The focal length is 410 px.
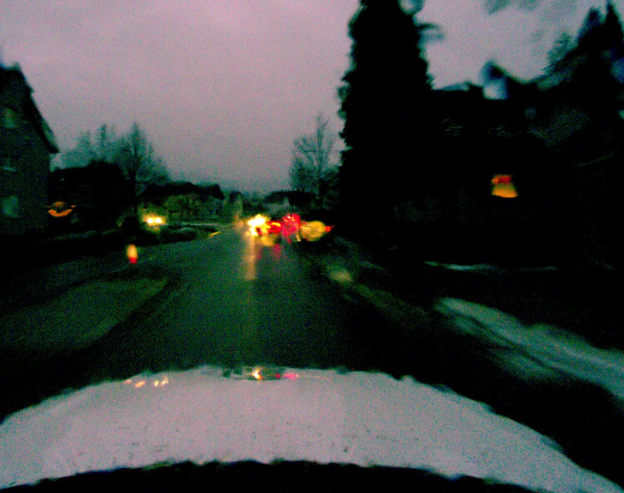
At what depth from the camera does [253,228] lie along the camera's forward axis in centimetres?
2637

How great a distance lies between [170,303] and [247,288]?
190 centimetres

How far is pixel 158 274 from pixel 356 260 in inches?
258

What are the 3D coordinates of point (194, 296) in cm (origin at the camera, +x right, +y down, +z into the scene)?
(-222, 95, 759)

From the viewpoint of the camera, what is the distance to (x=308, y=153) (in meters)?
18.1

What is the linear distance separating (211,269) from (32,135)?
78.4ft

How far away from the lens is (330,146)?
18.2 meters

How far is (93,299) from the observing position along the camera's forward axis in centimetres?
691

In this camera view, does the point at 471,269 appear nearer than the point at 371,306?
No

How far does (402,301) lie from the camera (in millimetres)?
7327

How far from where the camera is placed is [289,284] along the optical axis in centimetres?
921

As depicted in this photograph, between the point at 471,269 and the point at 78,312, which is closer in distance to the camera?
the point at 78,312

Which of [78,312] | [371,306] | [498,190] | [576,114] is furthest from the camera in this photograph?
[576,114]

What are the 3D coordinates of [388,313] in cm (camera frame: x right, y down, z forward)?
(114, 101, 659)

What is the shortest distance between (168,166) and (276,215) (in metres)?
11.0

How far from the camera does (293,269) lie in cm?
1151

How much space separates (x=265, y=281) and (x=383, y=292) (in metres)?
2.68

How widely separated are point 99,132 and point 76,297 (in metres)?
19.7

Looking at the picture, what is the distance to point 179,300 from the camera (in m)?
7.11

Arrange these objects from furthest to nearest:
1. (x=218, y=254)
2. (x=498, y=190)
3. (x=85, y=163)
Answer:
(x=85, y=163) > (x=498, y=190) > (x=218, y=254)

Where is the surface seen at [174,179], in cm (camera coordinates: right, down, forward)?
(-1088, -520, 3087)

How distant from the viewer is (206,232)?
3451 centimetres
